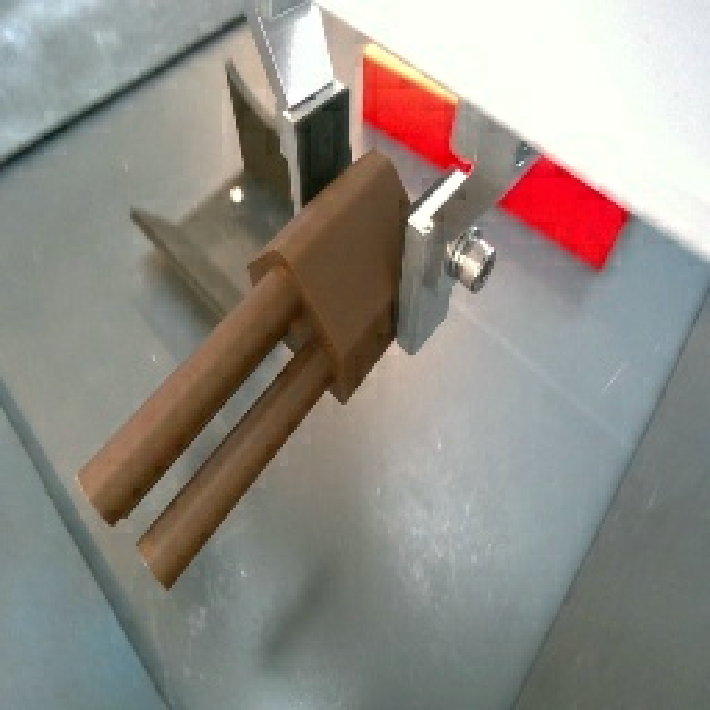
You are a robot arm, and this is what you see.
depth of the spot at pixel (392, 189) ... 12.4 centimeters
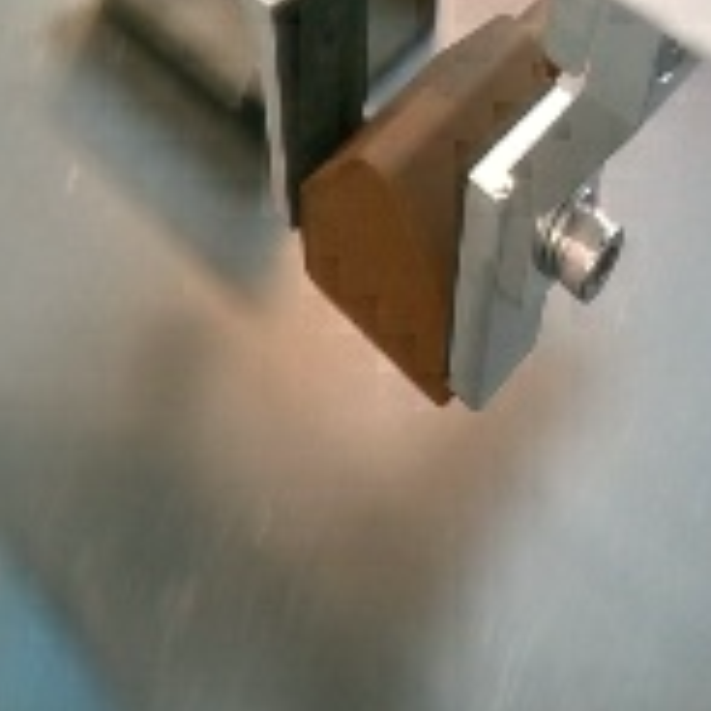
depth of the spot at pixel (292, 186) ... 14.3 centimeters
